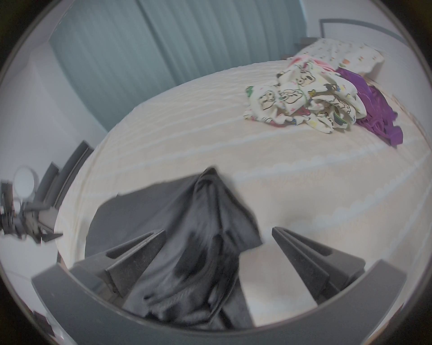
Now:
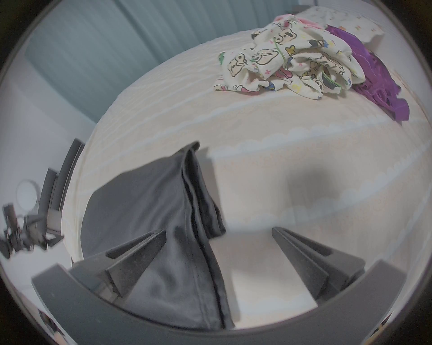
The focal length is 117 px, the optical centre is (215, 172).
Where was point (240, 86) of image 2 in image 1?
[270, 119]
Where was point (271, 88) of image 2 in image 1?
[293, 122]
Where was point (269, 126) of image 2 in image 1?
[295, 153]
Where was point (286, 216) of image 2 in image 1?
[315, 222]
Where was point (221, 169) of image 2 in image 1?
[261, 186]
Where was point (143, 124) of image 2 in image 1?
[171, 139]
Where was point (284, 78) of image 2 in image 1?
[304, 115]
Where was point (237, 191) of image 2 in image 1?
[276, 204]
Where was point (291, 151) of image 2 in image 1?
[314, 173]
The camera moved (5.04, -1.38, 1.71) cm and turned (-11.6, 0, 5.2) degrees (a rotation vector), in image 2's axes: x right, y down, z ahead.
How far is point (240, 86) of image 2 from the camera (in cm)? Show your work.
Same point in image 1: (270, 119)
Lens distortion: too large to triangulate
Depth by eye: about 14.7 cm
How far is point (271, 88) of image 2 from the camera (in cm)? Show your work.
Same point in image 1: (293, 122)
Lens distortion: too large to triangulate
Depth by eye: about 14.0 cm
